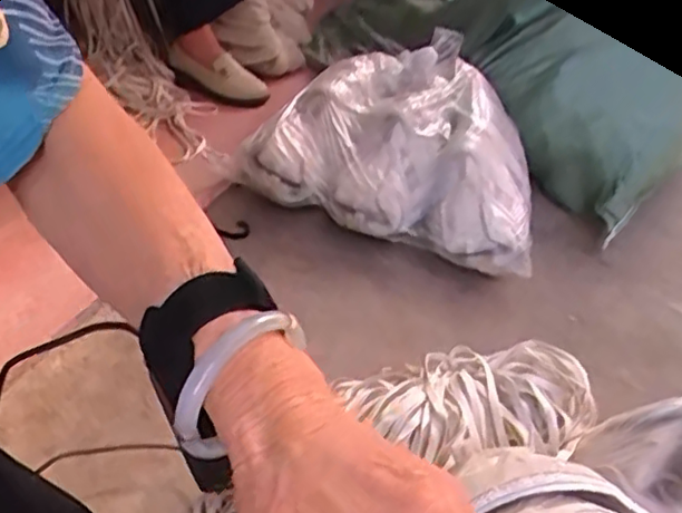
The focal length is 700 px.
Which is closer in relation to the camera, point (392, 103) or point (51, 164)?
point (51, 164)

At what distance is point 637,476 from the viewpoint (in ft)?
1.690

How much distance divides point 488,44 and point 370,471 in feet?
5.167

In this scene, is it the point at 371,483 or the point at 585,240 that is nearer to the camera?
the point at 371,483

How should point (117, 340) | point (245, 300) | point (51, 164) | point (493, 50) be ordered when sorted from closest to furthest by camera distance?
point (245, 300), point (51, 164), point (117, 340), point (493, 50)

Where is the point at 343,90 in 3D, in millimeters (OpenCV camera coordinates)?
(5, -290, 1230)

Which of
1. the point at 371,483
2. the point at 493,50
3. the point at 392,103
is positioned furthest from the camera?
the point at 493,50

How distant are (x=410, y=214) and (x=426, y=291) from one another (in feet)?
0.481

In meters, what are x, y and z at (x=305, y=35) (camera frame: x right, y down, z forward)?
(-0.091, -0.573, 1.816)

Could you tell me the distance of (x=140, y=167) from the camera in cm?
32.8

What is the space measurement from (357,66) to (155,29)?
1.616 ft

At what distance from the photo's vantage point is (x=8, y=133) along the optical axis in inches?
11.85

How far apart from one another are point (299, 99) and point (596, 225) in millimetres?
584

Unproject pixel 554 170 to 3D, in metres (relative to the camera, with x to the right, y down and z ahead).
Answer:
(0.440, -0.178, 1.444)

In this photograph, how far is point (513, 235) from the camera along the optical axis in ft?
3.656

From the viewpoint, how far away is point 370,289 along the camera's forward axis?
41.90 inches

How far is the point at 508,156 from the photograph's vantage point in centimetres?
120.0

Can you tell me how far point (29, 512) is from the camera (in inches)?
12.96

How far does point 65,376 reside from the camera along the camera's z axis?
0.880m

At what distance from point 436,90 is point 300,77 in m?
0.436

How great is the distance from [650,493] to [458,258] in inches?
25.79

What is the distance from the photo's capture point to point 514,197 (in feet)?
3.818
